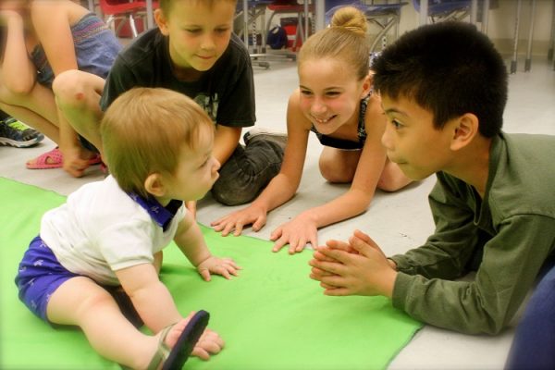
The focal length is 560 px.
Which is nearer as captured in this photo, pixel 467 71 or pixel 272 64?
pixel 467 71

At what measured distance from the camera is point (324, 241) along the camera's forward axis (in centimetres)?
122

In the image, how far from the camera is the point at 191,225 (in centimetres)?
100

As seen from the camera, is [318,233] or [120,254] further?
[318,233]

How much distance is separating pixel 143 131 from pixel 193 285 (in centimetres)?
34

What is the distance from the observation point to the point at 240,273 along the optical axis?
1.07 meters

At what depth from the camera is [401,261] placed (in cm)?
99

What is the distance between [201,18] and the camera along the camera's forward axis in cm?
120

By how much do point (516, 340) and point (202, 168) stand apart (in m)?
0.50

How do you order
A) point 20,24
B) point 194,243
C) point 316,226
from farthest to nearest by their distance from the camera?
point 316,226 → point 194,243 → point 20,24

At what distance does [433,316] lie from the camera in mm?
858

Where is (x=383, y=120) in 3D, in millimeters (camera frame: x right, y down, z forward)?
(254, -154, 1346)

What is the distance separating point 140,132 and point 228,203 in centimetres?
66

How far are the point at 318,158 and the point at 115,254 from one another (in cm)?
114

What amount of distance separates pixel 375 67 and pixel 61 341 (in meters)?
0.64

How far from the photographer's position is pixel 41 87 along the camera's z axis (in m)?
1.77

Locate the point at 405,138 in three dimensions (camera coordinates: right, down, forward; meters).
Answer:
(0.19, -0.07, 0.85)

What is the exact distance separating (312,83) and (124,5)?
10.2ft

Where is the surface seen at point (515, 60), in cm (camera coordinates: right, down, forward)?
(152, -79, 358)

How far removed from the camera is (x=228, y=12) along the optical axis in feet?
4.00

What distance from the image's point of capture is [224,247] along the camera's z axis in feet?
3.91

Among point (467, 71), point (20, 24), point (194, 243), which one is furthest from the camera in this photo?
point (194, 243)

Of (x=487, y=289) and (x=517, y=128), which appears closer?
(x=487, y=289)
